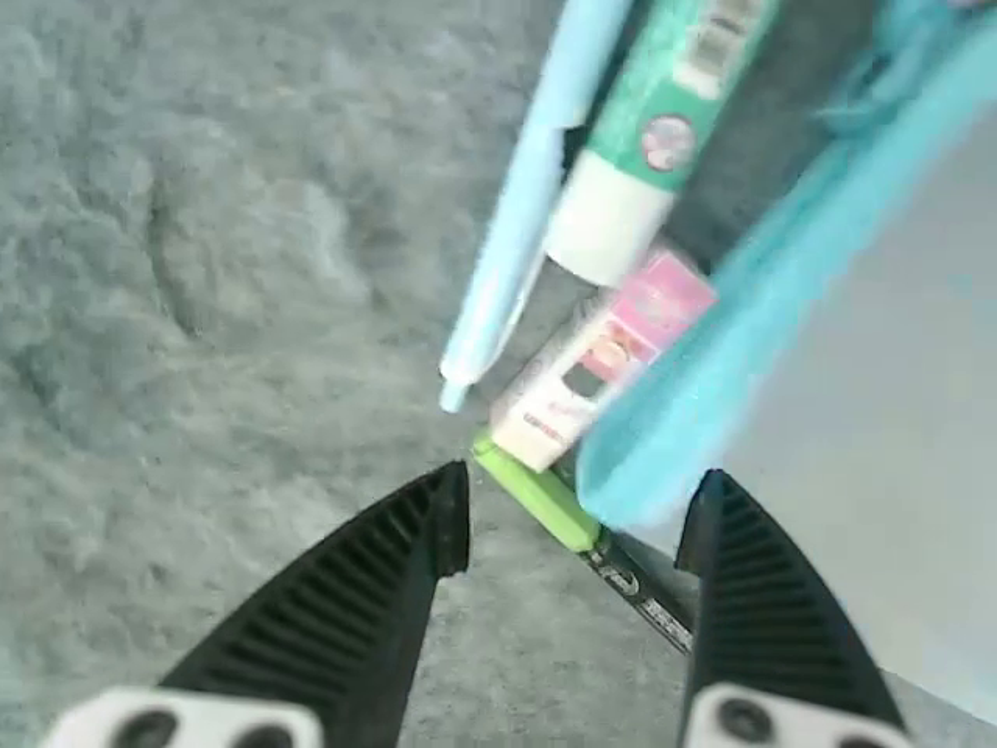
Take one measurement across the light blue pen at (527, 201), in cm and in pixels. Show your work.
Actual size ≈ 1.2 cm
Edges: (500, 192), (553, 210)
Size in pixels = √((553 - 500)² + (210 - 192)²) = 56 px
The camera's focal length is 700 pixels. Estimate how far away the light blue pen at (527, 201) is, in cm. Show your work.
Distance from the camera = focal length · actual size / size in pixels = 700 · 1.2 / 56 = 15.0 cm
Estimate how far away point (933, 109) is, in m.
0.124
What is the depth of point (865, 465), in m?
0.178
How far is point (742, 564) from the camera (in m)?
0.103
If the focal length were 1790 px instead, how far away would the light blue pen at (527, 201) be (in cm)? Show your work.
Distance from the camera = focal length · actual size / size in pixels = 1790 · 1.2 / 56 = 38.4 cm
